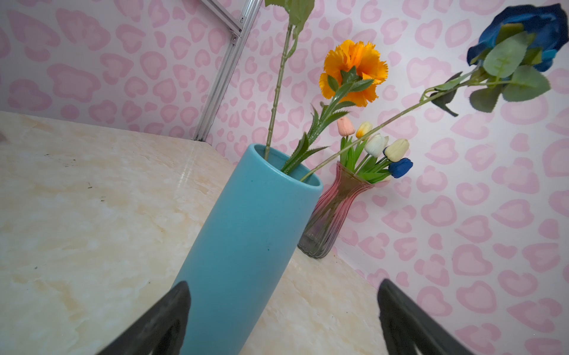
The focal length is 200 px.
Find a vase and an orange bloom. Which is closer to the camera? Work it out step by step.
Vase: pixel (241, 250), depth ≈ 15.0 cm
Orange bloom: pixel (358, 54), depth ≈ 23.2 cm
Comparison: 15.0 < 23.2
Closer: vase
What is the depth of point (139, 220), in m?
0.316
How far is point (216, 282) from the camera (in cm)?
15.8
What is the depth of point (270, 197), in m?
0.142
